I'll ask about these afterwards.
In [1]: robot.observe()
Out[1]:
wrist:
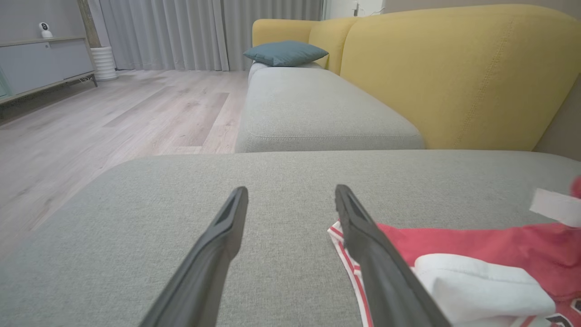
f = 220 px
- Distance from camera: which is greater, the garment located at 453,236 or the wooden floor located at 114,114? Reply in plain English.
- It's the wooden floor.
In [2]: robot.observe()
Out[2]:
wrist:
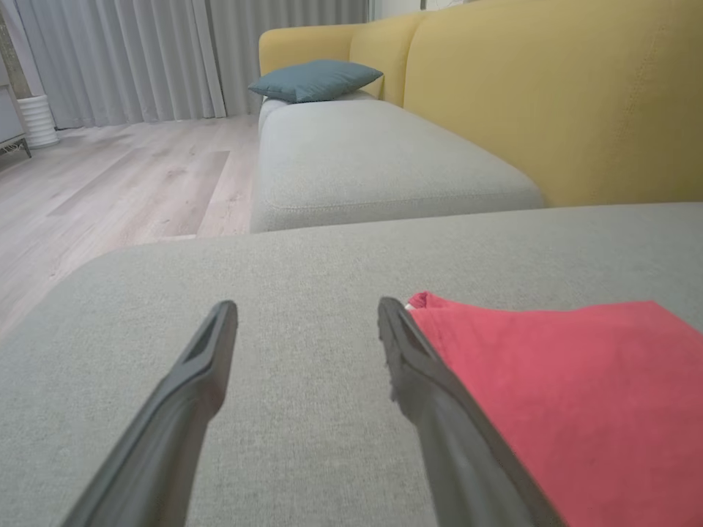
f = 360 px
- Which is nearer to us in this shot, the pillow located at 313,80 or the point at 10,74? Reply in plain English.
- the pillow located at 313,80
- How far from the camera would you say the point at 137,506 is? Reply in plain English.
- It's about 4.8 cm away.
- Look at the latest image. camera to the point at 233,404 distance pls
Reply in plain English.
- It's about 23.2 cm away.
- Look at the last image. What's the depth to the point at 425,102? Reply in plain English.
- 136.7 cm or so.
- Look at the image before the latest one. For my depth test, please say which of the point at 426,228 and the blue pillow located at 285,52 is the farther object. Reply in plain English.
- I'd go with the blue pillow located at 285,52.
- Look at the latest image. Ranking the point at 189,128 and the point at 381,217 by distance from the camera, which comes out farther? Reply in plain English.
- It would be the point at 189,128.
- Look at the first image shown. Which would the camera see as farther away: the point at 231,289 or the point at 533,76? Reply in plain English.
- The point at 533,76 is farther.
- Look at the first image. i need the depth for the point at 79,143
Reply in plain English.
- Depth: 122.2 cm.
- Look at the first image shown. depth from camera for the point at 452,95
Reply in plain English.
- I'd say 60.0 cm.
